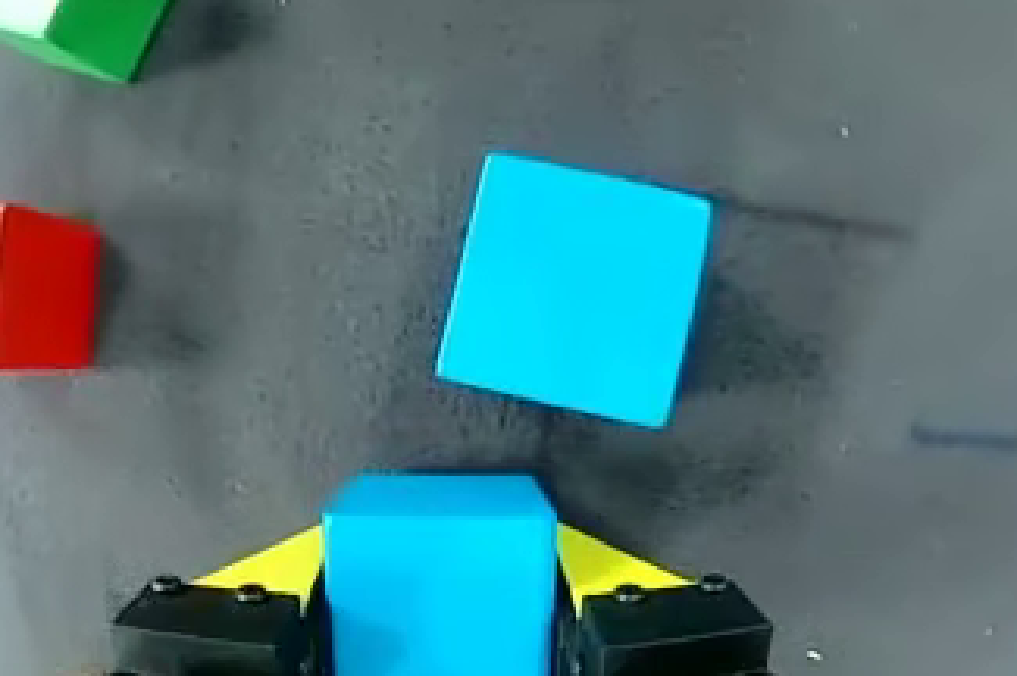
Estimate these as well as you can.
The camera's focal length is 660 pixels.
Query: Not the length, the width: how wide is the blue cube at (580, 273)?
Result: 2.9 cm
